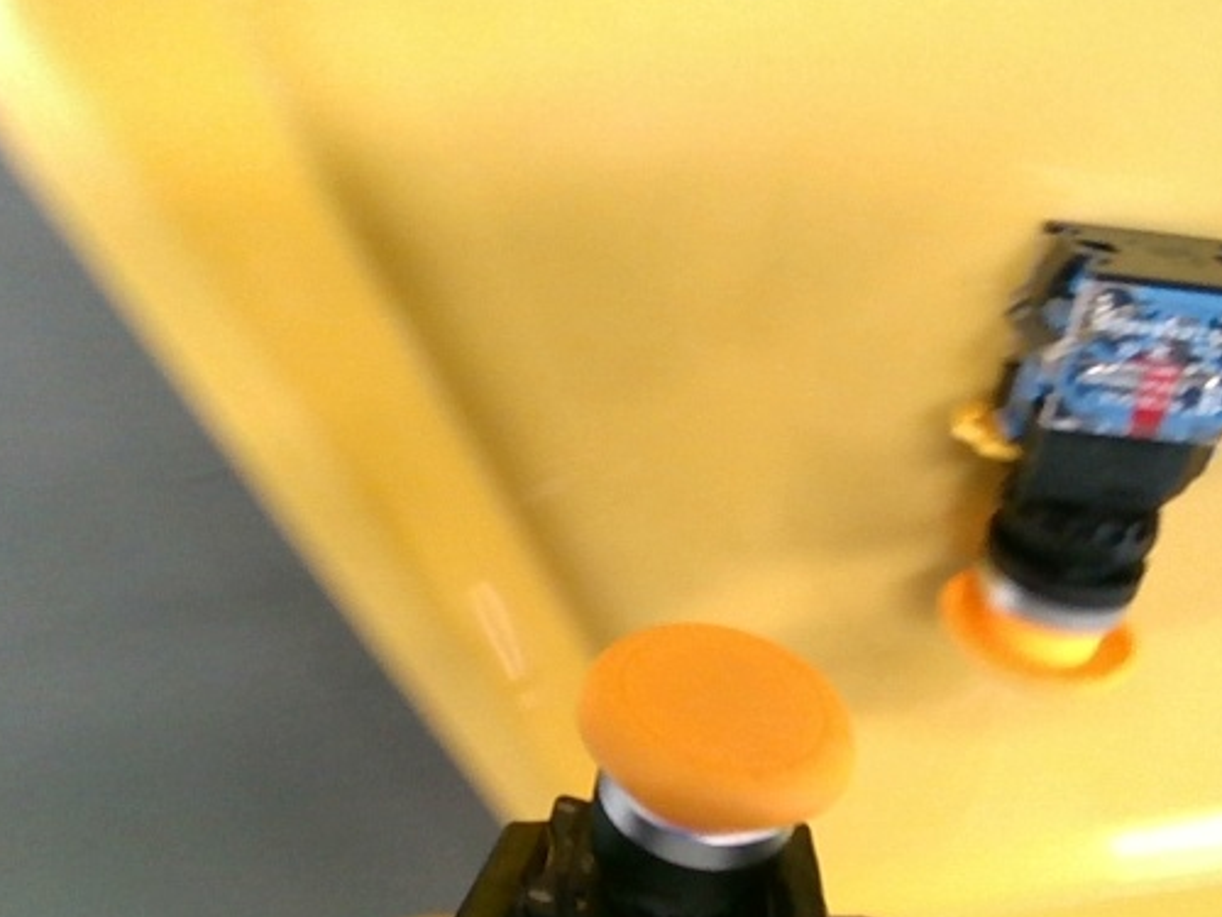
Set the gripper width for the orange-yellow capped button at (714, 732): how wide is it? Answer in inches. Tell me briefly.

For the orange-yellow capped button at (714, 732), the width is 1.5 inches.

